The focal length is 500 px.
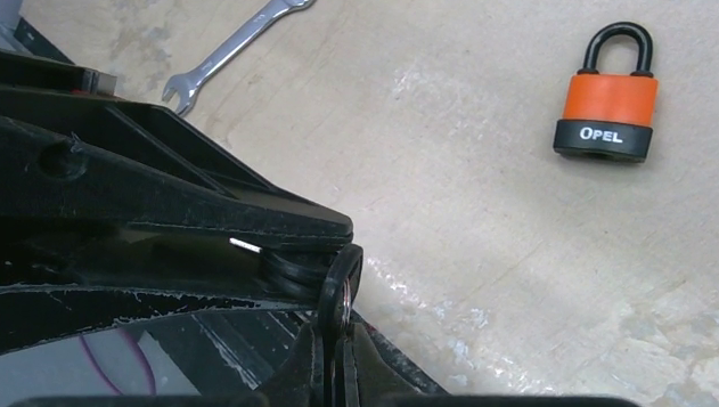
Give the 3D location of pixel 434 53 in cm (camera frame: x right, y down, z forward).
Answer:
(4.9, -9.7, 32.9)

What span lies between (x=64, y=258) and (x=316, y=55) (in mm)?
288

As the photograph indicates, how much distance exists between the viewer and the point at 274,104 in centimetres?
38.5

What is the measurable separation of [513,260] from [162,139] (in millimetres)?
220

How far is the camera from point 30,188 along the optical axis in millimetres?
98

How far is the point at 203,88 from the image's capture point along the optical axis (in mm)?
419

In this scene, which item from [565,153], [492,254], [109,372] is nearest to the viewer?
[565,153]

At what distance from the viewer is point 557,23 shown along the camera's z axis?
0.296m

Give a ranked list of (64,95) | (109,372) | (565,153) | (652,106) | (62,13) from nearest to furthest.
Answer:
(64,95)
(652,106)
(565,153)
(109,372)
(62,13)

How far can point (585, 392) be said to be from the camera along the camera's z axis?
0.281 meters

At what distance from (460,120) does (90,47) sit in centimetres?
38.8

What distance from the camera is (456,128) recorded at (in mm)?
320

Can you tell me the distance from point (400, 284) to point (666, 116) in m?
0.181

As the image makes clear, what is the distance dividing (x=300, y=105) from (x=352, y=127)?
0.049 m

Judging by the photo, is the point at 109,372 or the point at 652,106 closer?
the point at 652,106

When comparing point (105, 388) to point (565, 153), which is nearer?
point (565, 153)

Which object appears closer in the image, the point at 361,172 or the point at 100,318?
the point at 100,318

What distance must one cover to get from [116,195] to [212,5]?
35.4cm

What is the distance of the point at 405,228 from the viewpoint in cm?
33.4

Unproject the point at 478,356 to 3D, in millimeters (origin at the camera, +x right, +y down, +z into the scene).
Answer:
(74, 96, 308)

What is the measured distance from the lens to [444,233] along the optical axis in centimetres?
32.1

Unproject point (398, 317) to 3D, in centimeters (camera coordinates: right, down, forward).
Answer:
(2.6, 7.7, 33.3)

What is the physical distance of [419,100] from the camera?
1.088ft
